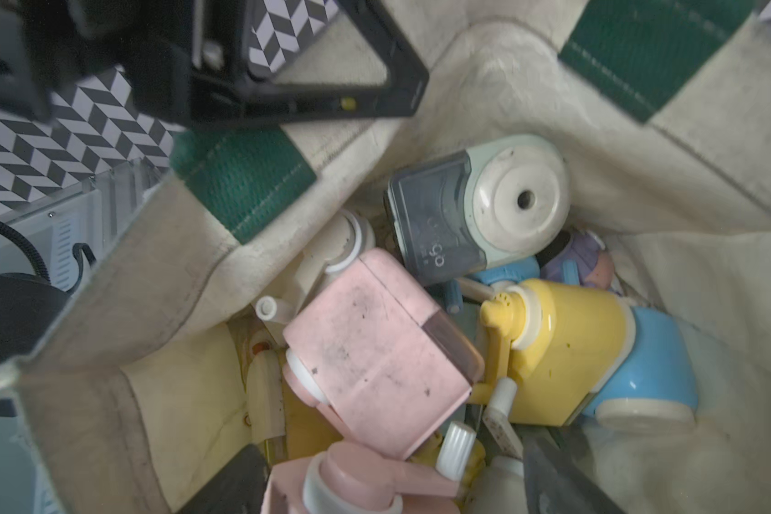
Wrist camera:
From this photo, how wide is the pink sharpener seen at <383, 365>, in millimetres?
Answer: 77
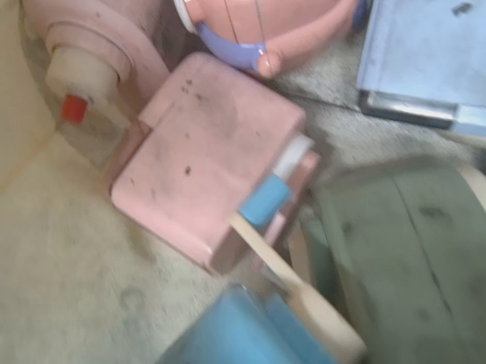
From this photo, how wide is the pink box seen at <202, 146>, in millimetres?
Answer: 61
